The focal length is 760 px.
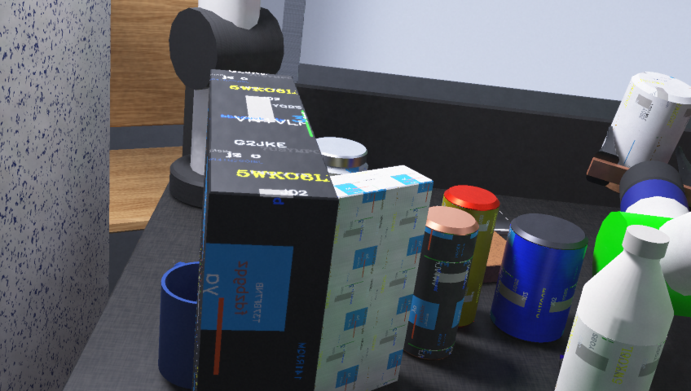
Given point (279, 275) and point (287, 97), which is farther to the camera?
point (287, 97)

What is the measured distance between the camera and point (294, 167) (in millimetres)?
345

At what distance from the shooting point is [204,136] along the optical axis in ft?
3.014

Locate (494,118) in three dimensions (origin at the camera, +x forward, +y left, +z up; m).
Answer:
(1.152, -0.226, 0.117)

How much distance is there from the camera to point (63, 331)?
93.8 cm

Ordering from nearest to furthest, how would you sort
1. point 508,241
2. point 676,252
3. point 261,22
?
point 676,252, point 508,241, point 261,22

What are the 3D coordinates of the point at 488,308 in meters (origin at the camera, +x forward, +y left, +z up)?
(0.790, -0.149, -0.118)

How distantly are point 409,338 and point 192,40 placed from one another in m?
0.429

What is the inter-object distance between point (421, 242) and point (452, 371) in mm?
146

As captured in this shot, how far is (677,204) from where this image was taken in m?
0.727

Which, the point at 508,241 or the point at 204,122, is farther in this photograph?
the point at 204,122

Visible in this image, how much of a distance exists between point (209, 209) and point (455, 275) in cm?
37.9

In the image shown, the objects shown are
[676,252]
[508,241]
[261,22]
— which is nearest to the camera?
[676,252]

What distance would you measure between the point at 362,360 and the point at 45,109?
42.8 centimetres

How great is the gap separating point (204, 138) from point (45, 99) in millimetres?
199

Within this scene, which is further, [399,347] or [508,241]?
[508,241]

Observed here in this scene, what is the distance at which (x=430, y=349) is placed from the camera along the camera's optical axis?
0.678m

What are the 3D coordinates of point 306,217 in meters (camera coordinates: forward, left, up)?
(0.319, 0.016, -0.009)

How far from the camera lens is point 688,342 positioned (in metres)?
0.776

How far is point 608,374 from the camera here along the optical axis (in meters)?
0.557

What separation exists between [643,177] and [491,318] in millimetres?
215

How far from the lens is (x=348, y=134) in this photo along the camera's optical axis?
1.155 m

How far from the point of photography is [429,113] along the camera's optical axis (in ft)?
3.759
